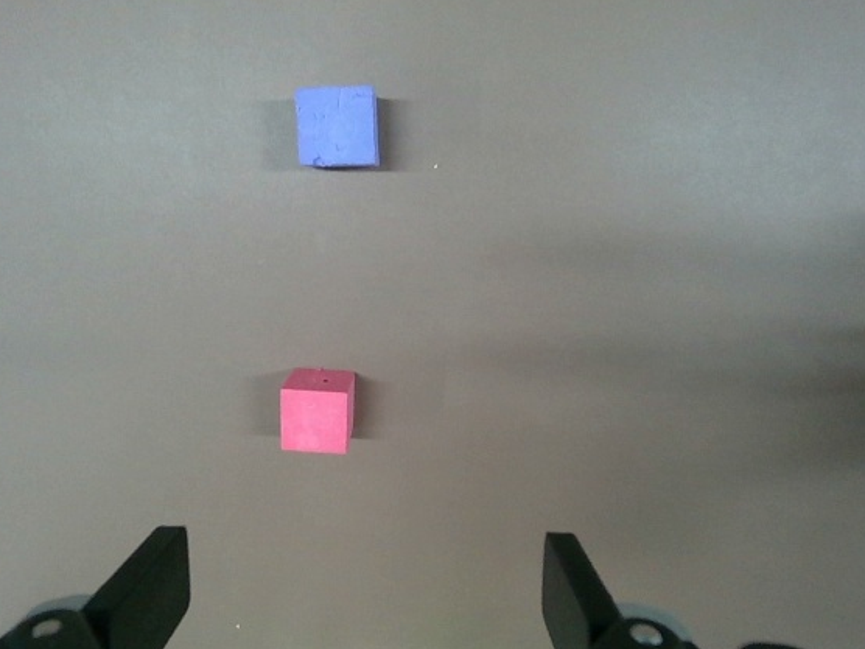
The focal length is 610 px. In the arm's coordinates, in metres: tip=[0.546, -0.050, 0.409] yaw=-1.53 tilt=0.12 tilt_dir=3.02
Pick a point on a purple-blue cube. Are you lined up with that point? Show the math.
Purple-blue cube: pixel (336, 125)
Going straight down, the gripper lands at: (402, 311)
Gap right in the image ≈ -0.046 m
Gap up in the image ≈ 0.161 m
Image right, in the arm's axes = (cos(yaw), sin(yaw)) = (cos(-1.53), sin(-1.53)) = (0.041, -0.999)
Image up, in the arm's axes = (-sin(yaw), cos(yaw)) = (0.999, 0.041)
Move = gap right × image right + gap up × image up = -0.046 × (0.041, -0.999) + 0.161 × (0.999, 0.041) = (0.159, 0.053) m
Target = tip + move = (0.546, -0.050) + (0.159, 0.053) = (0.705, 0.003) m
Distance to move = √(0.159² + 0.053²) = 0.168 m
Lined up (within 0.02 m)? 0.168 ≥ 0.02, so no
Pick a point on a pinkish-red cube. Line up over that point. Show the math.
Pinkish-red cube: pixel (316, 411)
Going straight down, the gripper lands at: (402, 311)
Gap right in the image ≈ -0.076 m
Gap up in the image ≈ -0.079 m
Image right, in the arm's axes = (cos(yaw), sin(yaw)) = (cos(-1.53), sin(-1.53)) = (0.041, -0.999)
Image up, in the arm's axes = (-sin(yaw), cos(yaw)) = (0.999, 0.041)
Move = gap right × image right + gap up × image up = -0.076 × (0.041, -0.999) + (-0.079) × (0.999, 0.041) = (-0.082, 0.073) m
Target = tip + move = (0.546, -0.050) + (-0.082, 0.073) = (0.464, 0.023) m
Distance to move = √((-0.082)² + 0.073²) = 0.110 m
Already lined up (within 0.02 m)? 0.110 ≥ 0.02, so no
